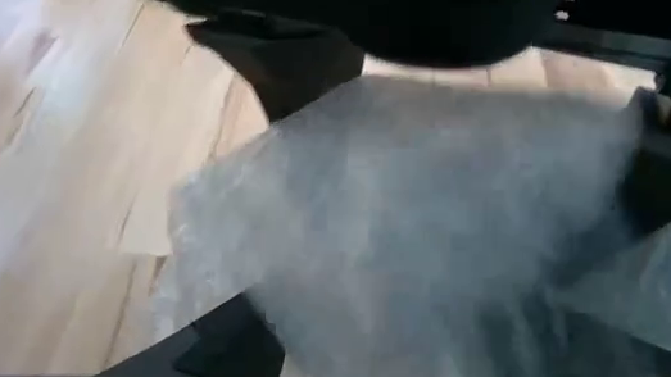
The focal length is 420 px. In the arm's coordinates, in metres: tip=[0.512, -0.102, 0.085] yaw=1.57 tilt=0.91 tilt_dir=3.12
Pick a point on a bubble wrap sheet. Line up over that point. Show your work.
Bubble wrap sheet: pixel (400, 210)
Spot straight below the gripper: (389, 292)
Gap right in the picture ≈ 0.000 m
Gap up in the picture ≈ 0.008 m
Picture right, in the arm's axes = (cos(yaw), sin(yaw)) = (cos(1.57), sin(1.57)) = (0.001, 1.000)
Picture up, in the arm's axes = (-sin(yaw), cos(yaw)) = (-1.000, 0.001)
Move = gap right × picture right + gap up × picture up = 0.000 × (0.001, 1.000) + 0.008 × (-1.000, 0.001) = (-0.008, 0.000) m
New position = tip + move = (0.512, -0.102) + (-0.008, 0.000) = (0.504, -0.102) m
Distance to move = √((-0.008)² + 0.000²) = 0.008 m
Lined up already (within 0.02 m)? 0.008 < 0.02, so yes
